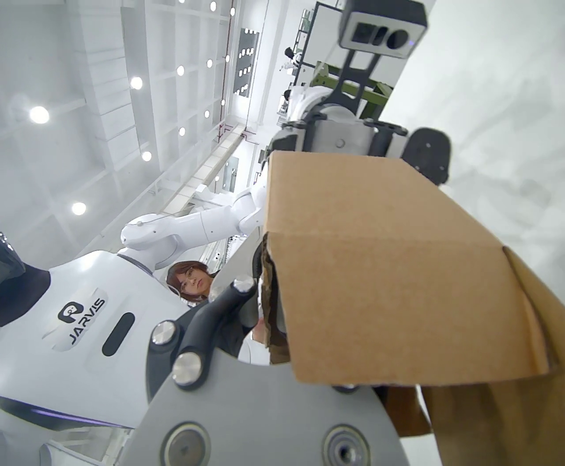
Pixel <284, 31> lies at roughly 5.1 m from the camera.
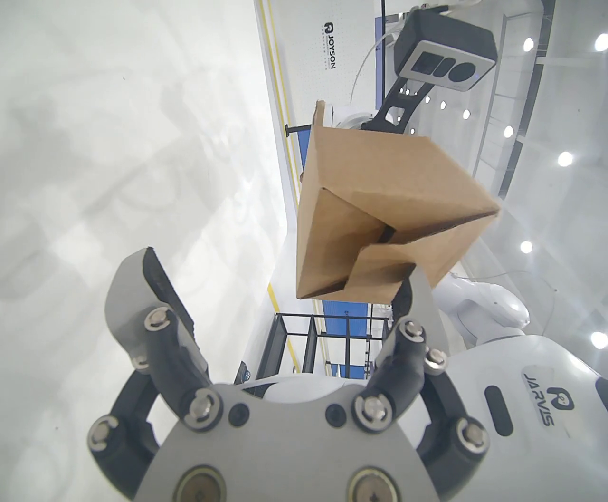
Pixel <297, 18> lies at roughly 2.1 m from the camera.
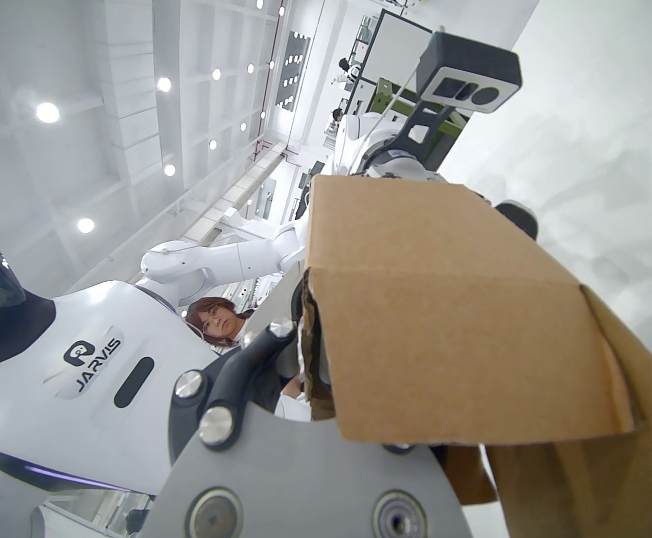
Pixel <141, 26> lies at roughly 3.4 m from the camera.
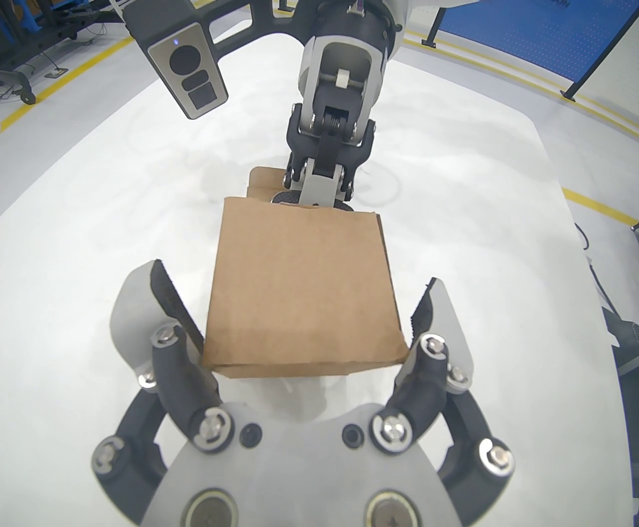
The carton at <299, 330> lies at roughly 0.1 m from the camera.
